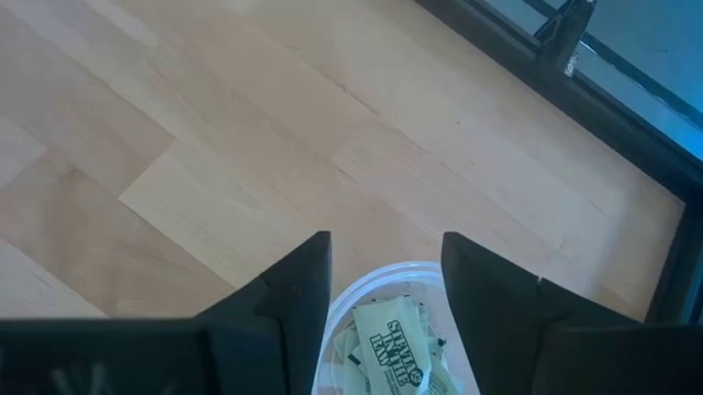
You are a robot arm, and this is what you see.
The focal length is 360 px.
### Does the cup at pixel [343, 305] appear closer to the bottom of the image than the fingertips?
Yes.

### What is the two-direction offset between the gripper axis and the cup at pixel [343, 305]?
To center the cup at pixel [343, 305] on the tool axis, the gripper moves 0.5 in left and 1.6 in down.

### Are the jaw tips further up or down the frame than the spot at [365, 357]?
In the frame, the jaw tips appear further up.

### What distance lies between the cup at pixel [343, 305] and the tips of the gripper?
The fingertips are 2.1 in from the cup at pixel [343, 305].

